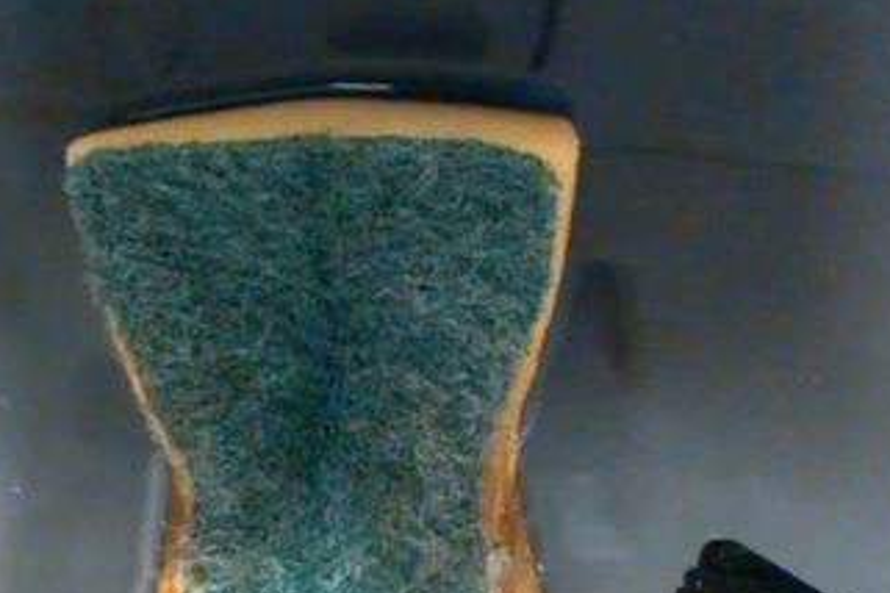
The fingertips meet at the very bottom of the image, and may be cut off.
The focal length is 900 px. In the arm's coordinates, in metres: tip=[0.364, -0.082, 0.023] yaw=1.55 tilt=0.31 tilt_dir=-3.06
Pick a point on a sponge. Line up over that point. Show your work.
Sponge: pixel (320, 322)
Going straight down, the gripper lands at: (305, 556)
Error right in the picture ≈ 0.000 m
Error up in the picture ≈ 0.027 m
Picture right, in the arm's axes = (cos(yaw), sin(yaw)) = (cos(1.55), sin(1.55)) = (0.021, 1.000)
Picture up, in the arm's axes = (-sin(yaw), cos(yaw)) = (-1.000, 0.021)
Move = error right × picture right + error up × picture up = 0.000 × (0.021, 1.000) + 0.027 × (-1.000, 0.021) = (-0.027, 0.001) m
New position = tip + move = (0.364, -0.082) + (-0.027, 0.001) = (0.337, -0.081) m
Distance to move = √((-0.027)² + 0.001²) = 0.027 m
Lined up to begin with (within 0.02 m)? 0.027 ≥ 0.02, so no
